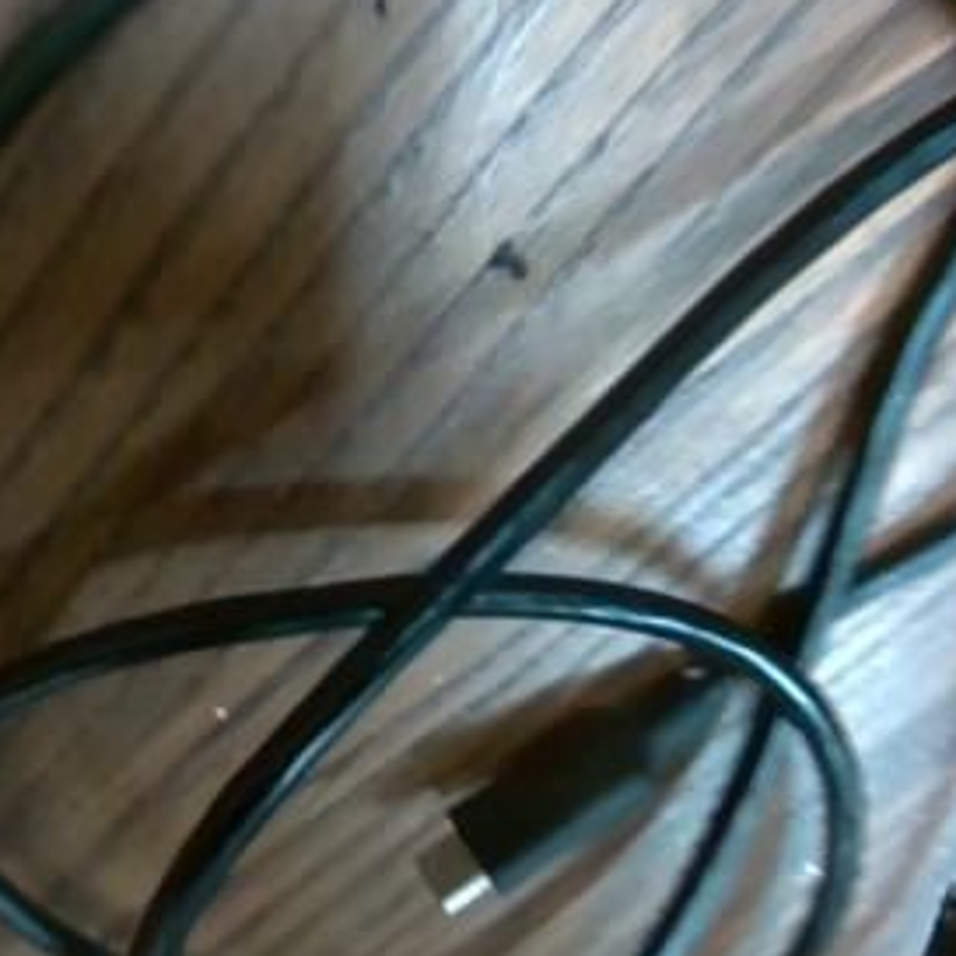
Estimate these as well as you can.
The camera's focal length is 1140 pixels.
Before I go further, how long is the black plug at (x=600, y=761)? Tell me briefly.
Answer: I'd say 4.3 centimetres.
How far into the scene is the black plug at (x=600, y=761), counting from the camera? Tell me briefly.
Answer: Somewhere near 13.7 centimetres.
